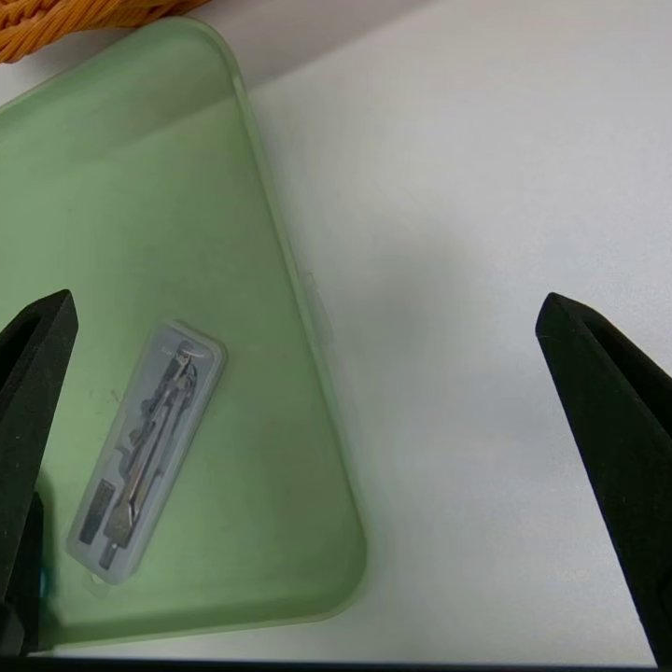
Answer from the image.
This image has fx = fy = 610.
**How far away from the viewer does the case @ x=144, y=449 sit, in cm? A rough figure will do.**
28

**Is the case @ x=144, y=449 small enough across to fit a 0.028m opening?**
No.

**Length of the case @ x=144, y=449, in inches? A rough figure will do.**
5

